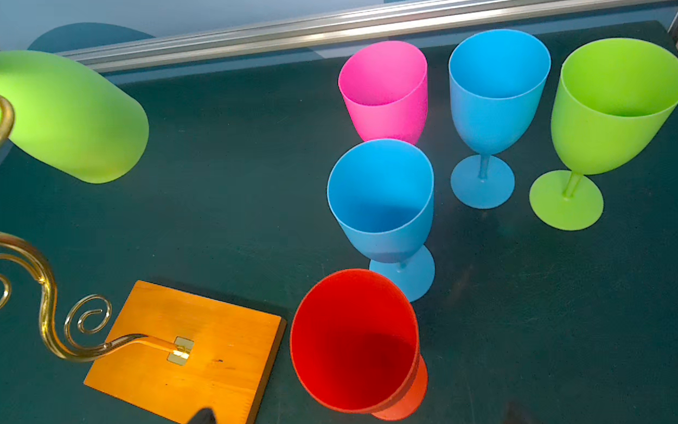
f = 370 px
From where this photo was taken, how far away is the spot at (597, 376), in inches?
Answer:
~12.6in
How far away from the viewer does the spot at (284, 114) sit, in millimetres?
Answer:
~590mm
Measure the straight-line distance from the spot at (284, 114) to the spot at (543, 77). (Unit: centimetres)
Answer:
~38.9cm
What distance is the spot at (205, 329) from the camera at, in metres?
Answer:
~0.424m
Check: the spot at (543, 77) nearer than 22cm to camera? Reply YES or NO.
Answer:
NO
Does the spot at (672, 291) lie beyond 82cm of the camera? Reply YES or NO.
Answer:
NO
